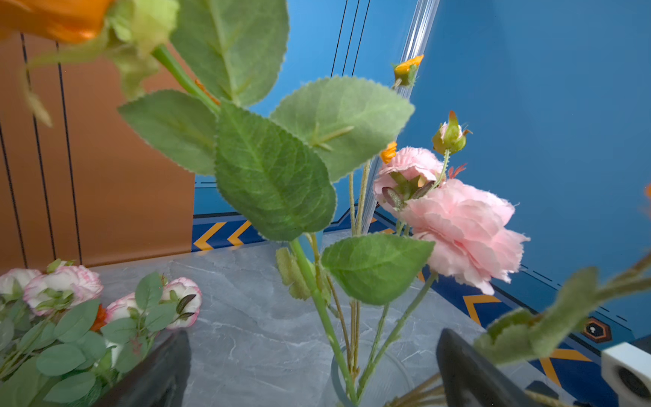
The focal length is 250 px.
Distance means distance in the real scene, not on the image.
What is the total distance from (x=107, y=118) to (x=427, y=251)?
21.74 inches

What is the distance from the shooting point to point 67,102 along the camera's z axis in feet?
1.274

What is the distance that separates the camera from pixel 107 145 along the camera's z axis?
440mm

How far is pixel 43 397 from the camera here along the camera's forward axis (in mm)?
253

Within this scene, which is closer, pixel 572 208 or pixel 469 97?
pixel 572 208

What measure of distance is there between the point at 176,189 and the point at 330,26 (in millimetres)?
511

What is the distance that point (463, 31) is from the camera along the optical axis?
2.243 feet

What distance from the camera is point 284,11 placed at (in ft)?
0.250

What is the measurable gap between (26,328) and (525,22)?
1.016 meters

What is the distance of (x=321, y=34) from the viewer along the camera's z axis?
60.5cm

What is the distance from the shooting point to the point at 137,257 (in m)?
0.548

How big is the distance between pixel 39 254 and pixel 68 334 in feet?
0.864

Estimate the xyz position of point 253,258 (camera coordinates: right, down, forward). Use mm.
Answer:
(-182, 129, 628)

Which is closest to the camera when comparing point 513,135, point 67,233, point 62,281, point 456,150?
point 456,150

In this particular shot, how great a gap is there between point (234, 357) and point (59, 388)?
20.0 centimetres

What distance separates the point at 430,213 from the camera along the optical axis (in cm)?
17.3

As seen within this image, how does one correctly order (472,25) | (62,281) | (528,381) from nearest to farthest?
(62,281) < (528,381) < (472,25)

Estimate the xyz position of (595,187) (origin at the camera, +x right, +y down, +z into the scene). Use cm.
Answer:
(52.6, -3.0, 51.9)

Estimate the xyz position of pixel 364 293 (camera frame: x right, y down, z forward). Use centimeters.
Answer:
(1.9, 4.2, 12.8)

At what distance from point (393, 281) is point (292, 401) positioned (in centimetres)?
34.0

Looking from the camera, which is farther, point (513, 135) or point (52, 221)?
point (513, 135)

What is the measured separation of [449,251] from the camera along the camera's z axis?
17.2 cm

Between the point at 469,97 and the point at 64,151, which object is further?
the point at 469,97
